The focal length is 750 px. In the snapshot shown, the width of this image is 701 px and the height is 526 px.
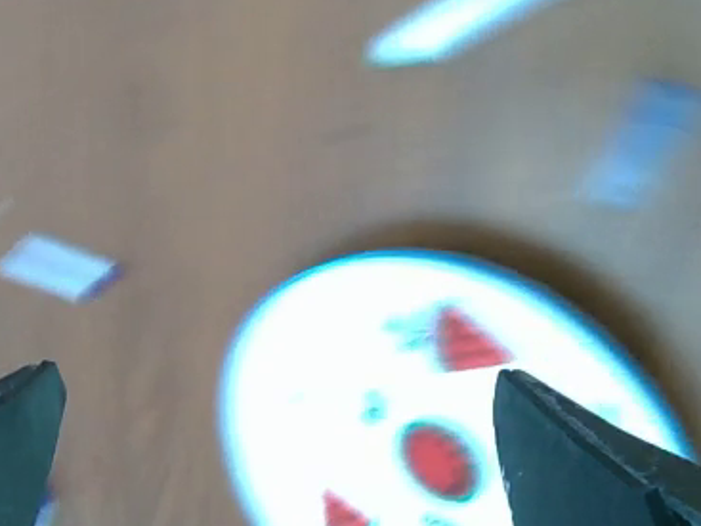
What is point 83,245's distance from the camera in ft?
1.32

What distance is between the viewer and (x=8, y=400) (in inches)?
4.63

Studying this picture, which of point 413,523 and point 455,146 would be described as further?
point 413,523

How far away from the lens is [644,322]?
257 mm

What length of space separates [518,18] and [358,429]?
0.18 metres

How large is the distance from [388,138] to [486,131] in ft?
0.13

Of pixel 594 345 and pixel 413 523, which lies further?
pixel 413 523

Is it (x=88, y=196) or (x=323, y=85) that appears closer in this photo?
(x=323, y=85)

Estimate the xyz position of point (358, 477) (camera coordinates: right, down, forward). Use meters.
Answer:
(0.003, 0.098, 0.341)

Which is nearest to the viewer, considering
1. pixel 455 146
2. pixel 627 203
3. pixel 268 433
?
pixel 627 203

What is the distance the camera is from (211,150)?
331 millimetres

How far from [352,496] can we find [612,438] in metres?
0.26

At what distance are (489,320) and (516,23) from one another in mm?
104

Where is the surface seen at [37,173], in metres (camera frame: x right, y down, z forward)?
(-0.174, -0.050, 0.403)

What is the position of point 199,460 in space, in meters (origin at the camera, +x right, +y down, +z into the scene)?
(-0.085, 0.110, 0.414)

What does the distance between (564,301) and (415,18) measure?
0.11 m

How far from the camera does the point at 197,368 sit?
388mm

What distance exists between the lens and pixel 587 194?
25.2 cm

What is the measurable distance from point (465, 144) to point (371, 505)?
17.4cm

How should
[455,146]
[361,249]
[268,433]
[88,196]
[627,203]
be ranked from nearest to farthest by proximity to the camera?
[627,203] → [455,146] → [361,249] → [268,433] → [88,196]

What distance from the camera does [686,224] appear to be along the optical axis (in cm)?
23.9

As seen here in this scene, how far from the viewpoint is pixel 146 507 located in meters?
0.46

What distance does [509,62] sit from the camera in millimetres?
250
